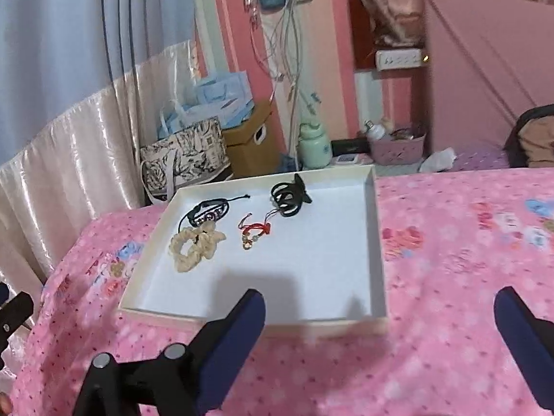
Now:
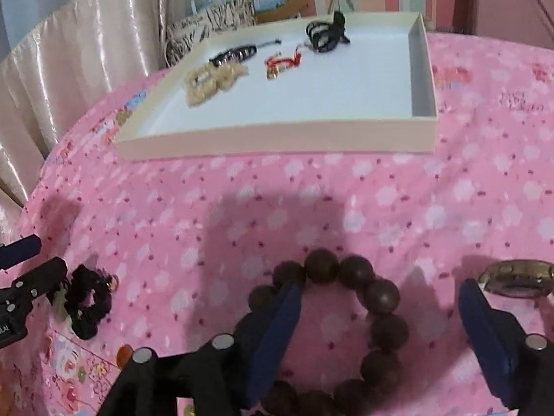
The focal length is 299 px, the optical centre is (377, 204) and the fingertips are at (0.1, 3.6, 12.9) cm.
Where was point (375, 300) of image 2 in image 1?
out of view
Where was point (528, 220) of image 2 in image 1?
[465, 381]
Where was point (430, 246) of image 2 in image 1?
[389, 413]
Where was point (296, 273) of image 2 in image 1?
out of view
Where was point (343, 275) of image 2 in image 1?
out of view
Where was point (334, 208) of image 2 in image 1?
[318, 387]
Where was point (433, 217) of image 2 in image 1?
[390, 391]
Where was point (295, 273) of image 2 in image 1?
out of view
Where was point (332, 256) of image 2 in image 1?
out of view
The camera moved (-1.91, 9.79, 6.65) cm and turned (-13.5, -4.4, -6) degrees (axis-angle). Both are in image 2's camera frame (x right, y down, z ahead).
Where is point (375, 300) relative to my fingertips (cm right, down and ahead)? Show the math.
In image 1: out of view, so can't triangulate
Depth by eye ≈ 14.5 cm
Right of the camera = (x - centre x) · depth / focal length = (375 - 377) · 14.5 / 299 = -0.1 cm
Down from the camera = (y - centre y) · depth / focal length = (300 - 204) · 14.5 / 299 = 4.7 cm
From the fingertips = (right, down, depth) - fingertips = (-0.1, 4.7, 14.5) - (0.1, 3.6, 12.9) = (-0.2, 1.1, 1.6) cm
Between the fingers? maybe
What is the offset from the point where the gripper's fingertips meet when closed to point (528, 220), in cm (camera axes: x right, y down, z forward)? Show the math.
In image 1: (465, 381)
Lens distortion: too large to triangulate
Depth by eye ≈ 17.9 cm
Right of the camera ≈ 9.9 cm
Down from the camera ≈ 1.0 cm
From the fingertips = (right, down, depth) - fingertips = (9.9, 1.0, 17.9) - (0.1, 3.6, 12.9) = (9.8, -2.6, 5.0) cm
Between the fingers? no
